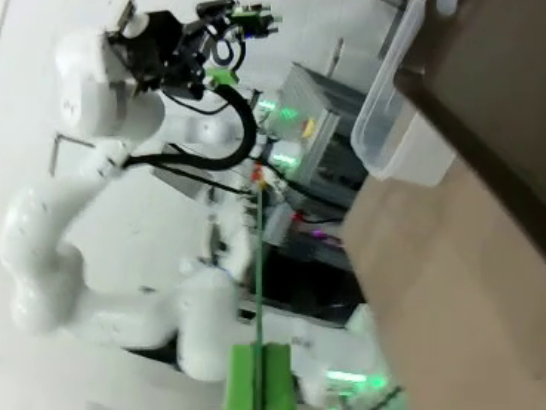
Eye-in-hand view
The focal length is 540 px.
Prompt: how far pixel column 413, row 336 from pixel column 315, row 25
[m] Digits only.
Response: 2.53

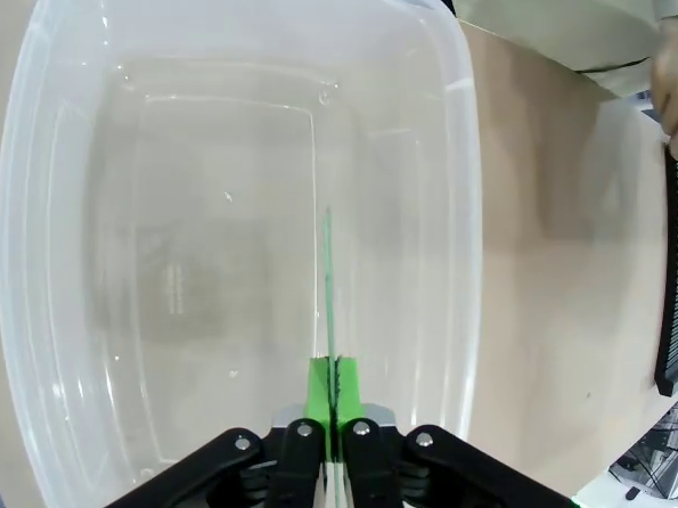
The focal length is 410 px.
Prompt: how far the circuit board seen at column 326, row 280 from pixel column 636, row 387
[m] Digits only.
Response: 0.62

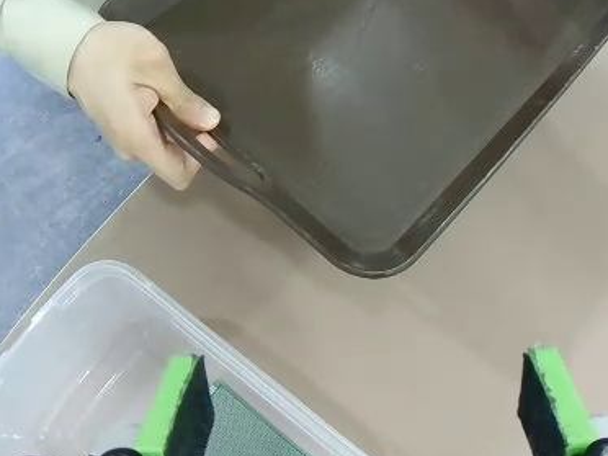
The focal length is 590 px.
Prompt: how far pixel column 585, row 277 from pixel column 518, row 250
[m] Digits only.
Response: 0.07

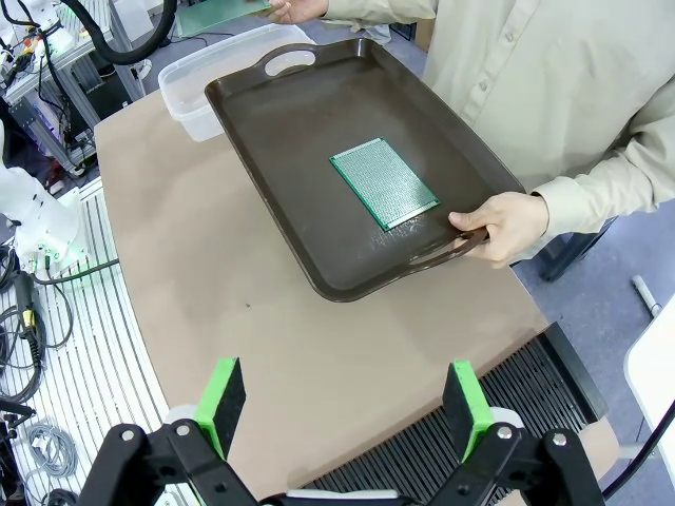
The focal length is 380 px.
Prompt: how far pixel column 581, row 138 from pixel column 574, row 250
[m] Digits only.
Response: 1.00

